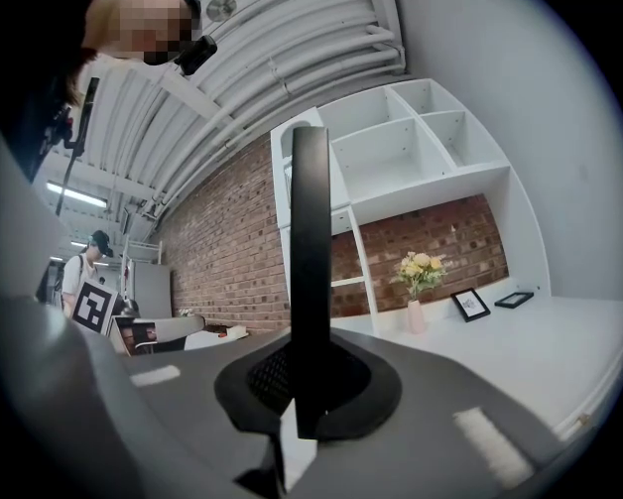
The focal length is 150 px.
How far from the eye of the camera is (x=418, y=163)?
0.573m

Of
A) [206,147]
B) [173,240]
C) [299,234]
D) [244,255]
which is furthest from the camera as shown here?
[173,240]

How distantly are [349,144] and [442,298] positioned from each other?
0.818 meters

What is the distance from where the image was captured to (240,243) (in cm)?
110.5

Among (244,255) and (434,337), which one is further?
(244,255)

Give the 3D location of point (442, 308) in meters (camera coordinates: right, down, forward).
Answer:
(0.544, 0.241, 0.478)

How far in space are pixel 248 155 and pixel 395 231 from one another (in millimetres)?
1470

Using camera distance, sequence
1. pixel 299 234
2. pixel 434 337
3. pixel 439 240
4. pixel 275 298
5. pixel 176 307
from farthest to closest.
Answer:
pixel 176 307 > pixel 275 298 > pixel 439 240 > pixel 434 337 > pixel 299 234

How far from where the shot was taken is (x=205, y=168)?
151.3 cm

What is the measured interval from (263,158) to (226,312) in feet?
4.437

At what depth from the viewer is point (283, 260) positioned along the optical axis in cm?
92.6

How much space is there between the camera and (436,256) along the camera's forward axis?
0.592 meters

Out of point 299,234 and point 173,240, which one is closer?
point 299,234

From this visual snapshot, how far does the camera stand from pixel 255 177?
116.9 centimetres

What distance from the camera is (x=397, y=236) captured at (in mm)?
682

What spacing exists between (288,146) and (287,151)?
0.035 metres

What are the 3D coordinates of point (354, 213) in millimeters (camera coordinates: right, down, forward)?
(166, -138, 559)

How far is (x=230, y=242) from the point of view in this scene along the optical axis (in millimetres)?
1155

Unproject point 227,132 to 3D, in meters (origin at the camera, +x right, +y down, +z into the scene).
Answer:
(-0.791, -1.109, 1.102)

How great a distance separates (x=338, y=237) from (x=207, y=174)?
1910 millimetres

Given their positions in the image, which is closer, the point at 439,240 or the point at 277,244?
the point at 439,240

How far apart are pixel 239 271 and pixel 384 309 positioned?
3.263 feet

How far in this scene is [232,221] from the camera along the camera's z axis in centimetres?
118.8
